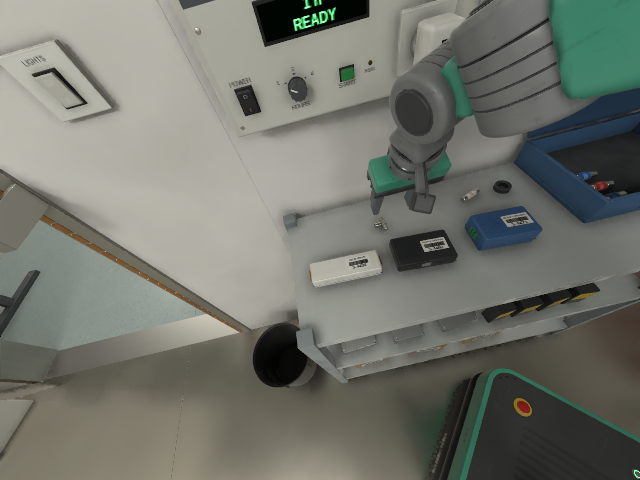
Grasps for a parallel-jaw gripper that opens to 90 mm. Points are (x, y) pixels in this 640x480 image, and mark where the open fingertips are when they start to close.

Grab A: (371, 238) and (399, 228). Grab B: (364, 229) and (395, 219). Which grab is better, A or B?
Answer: B

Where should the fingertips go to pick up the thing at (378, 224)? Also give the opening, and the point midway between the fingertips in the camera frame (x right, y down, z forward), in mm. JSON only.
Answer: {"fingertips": [[369, 228], [390, 220]], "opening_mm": 55, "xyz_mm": [149, -38, 576]}

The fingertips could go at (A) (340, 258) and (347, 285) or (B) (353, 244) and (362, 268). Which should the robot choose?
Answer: A

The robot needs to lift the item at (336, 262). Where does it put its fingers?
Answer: [[332, 257], [340, 291]]

